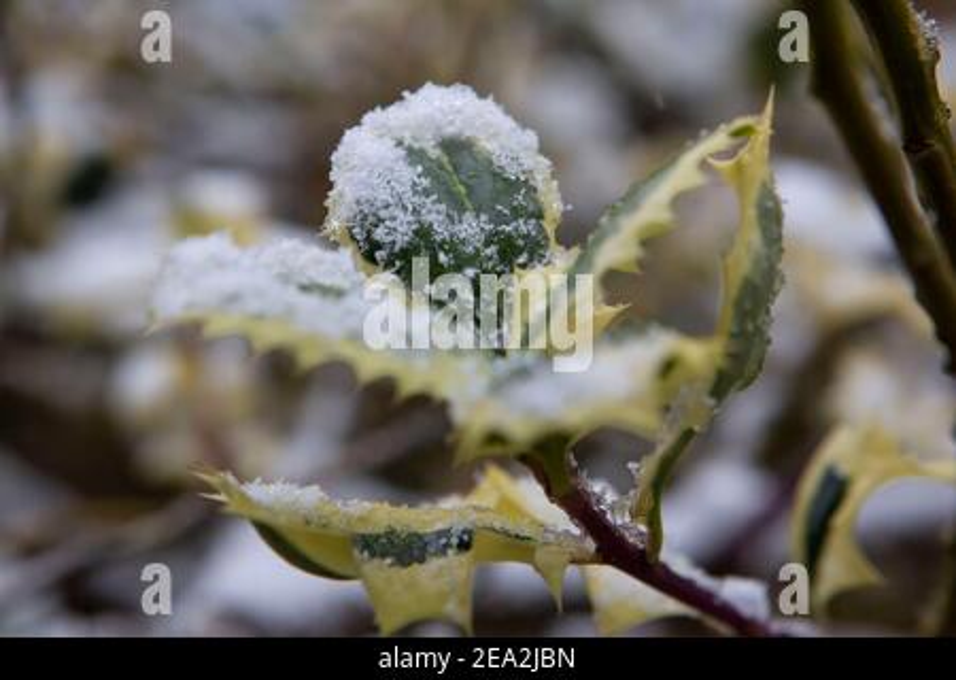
**Between the green leaf at pixel <731, 324> and the branch at pixel <634, 547>, how far is it? A rough figure will do. Reply in plain English.**
They're about 3 cm apart.

